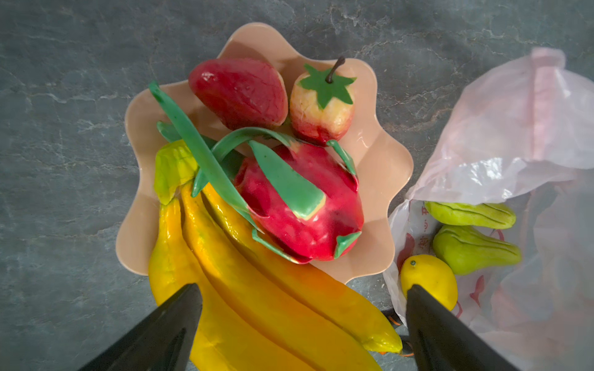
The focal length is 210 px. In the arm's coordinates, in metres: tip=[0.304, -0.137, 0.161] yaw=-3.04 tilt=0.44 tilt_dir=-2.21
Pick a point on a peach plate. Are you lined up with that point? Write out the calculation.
Peach plate: at (385, 173)
Where the gripper would land: (271, 236)
Offset right in the image ≈ 0.134 m
Offset up in the image ≈ 0.037 m
Image right, in the arm's axes = (cos(yaw), sin(yaw)) = (cos(-3.04), sin(-3.04)) = (-0.995, -0.101)
Image up, in the arm's axes = (-sin(yaw), cos(yaw)) = (0.101, -0.995)
Move = offset right * image right + offset up * image up = 0.134 * (-0.995, -0.101) + 0.037 * (0.101, -0.995) = (-0.130, -0.050) m
Goal = tip + move = (0.304, -0.137) + (-0.130, -0.050) = (0.174, -0.187) m
Length of the move = sqrt((-0.130)^2 + (-0.050)^2) = 0.139 m
Lined up (within 0.02 m)? 0.139 >= 0.02, so no
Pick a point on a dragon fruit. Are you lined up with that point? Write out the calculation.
Dragon fruit: at (305, 206)
Where the gripper would land: (271, 236)
Offset right in the image ≈ 0.020 m
Offset up in the image ≈ 0.028 m
Image right, in the arm's axes = (cos(yaw), sin(yaw)) = (cos(-3.04), sin(-3.04)) = (-0.995, -0.101)
Image up, in the arm's axes = (-sin(yaw), cos(yaw)) = (0.101, -0.995)
Move = offset right * image right + offset up * image up = 0.020 * (-0.995, -0.101) + 0.028 * (0.101, -0.995) = (-0.017, -0.030) m
Goal = tip + move = (0.304, -0.137) + (-0.017, -0.030) = (0.287, -0.167) m
Length of the move = sqrt((-0.017)^2 + (-0.030)^2) = 0.034 m
Lined up (within 0.02 m)? 0.034 >= 0.02, so no
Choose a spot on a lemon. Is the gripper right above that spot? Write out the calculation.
Lemon: at (431, 279)
Where the gripper would land: (271, 236)
Offset right in the image ≈ 0.213 m
Offset up in the image ≈ -0.095 m
Image right, in the arm's axes = (cos(yaw), sin(yaw)) = (cos(-3.04), sin(-3.04)) = (-0.995, -0.101)
Image up, in the arm's axes = (-sin(yaw), cos(yaw)) = (0.101, -0.995)
Move = offset right * image right + offset up * image up = 0.213 * (-0.995, -0.101) + (-0.095) * (0.101, -0.995) = (-0.222, 0.073) m
Goal = tip + move = (0.304, -0.137) + (-0.222, 0.073) = (0.082, -0.064) m
Length of the move = sqrt((-0.222)^2 + 0.073^2) = 0.234 m
Lined up (within 0.02 m)? 0.234 >= 0.02, so no
